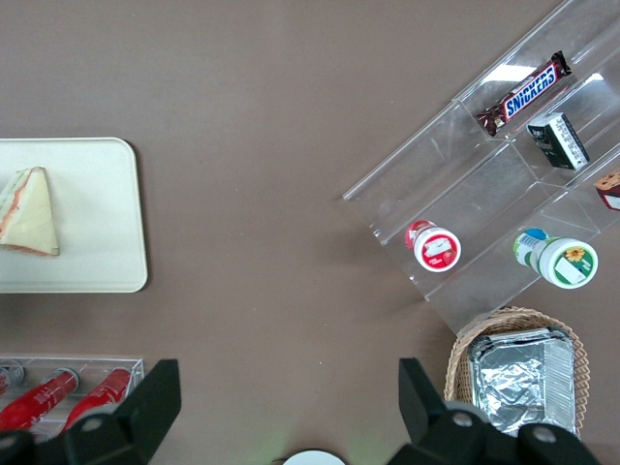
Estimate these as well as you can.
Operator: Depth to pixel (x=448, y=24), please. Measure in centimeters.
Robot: Close to 54.7 centimeters.
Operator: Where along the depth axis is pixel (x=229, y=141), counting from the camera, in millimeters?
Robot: Approximately 588 millimeters.
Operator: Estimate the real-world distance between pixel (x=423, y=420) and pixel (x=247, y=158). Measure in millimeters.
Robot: Around 529 millimeters, point to point.
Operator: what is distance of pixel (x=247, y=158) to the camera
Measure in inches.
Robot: Depth: 23.3 inches.
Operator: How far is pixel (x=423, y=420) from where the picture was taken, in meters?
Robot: The camera is 0.108 meters from pixel (x=423, y=420).
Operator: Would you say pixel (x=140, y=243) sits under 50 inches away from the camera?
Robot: Yep.
